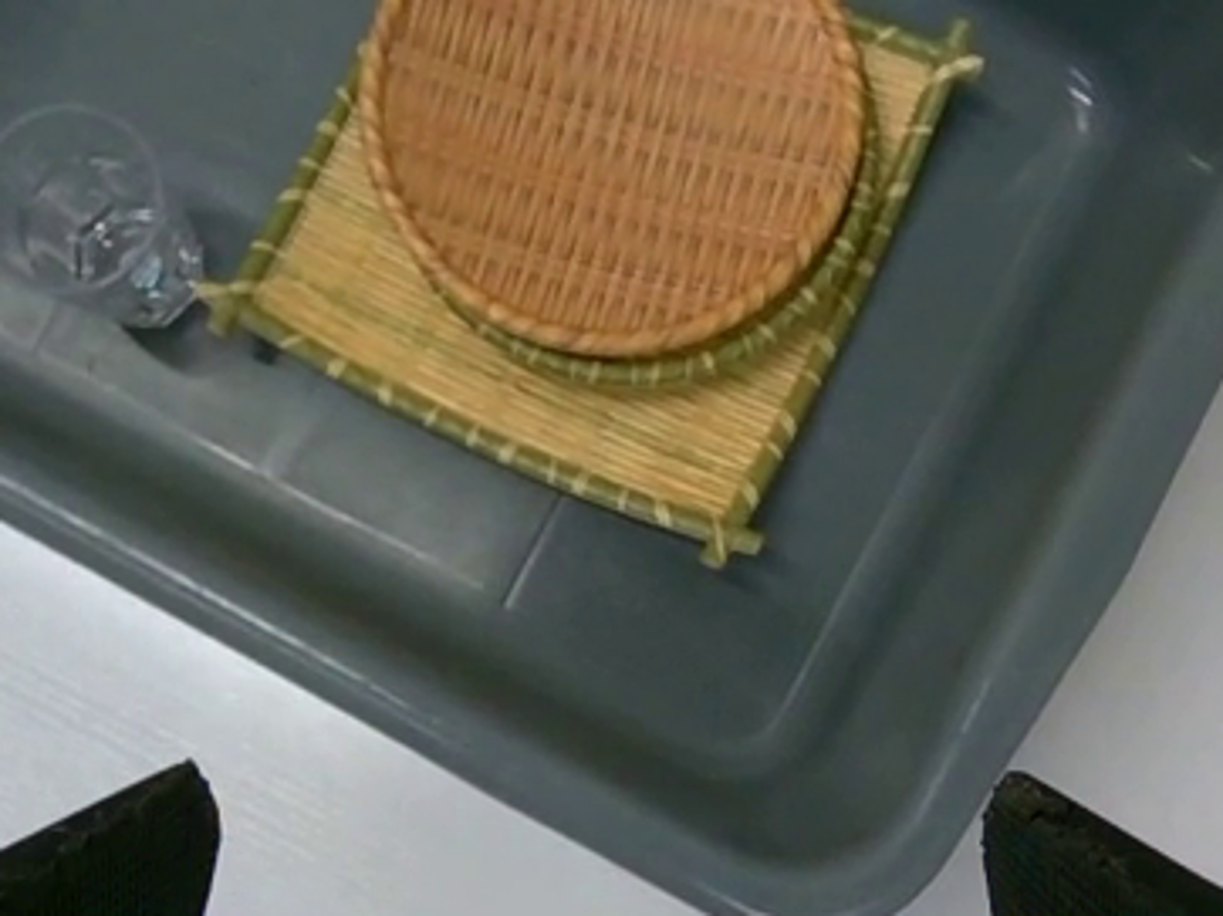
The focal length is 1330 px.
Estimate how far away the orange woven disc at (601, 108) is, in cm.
47.3
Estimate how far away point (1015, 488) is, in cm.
41.2
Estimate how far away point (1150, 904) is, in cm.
10.2
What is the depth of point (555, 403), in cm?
49.3
